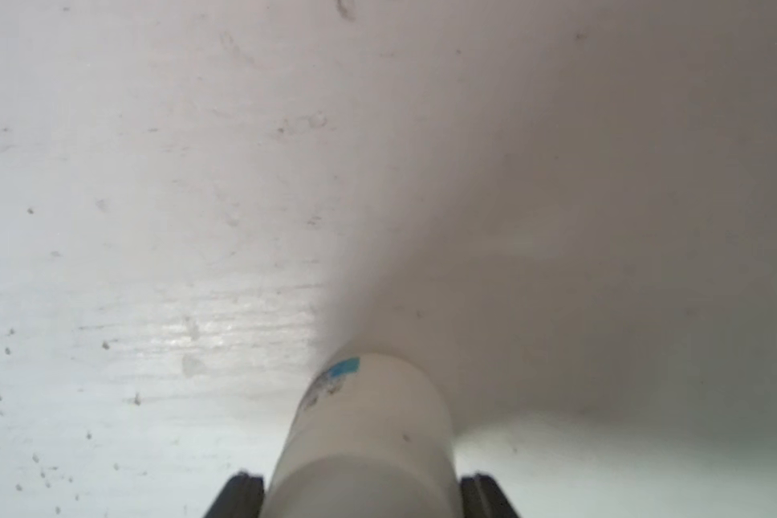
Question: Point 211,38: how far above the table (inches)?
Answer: Relative to the table, the height of point 211,38 is 0.0 inches.

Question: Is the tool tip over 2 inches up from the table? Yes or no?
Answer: no

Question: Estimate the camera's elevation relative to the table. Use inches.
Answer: The camera is 4.1 inches above the table.

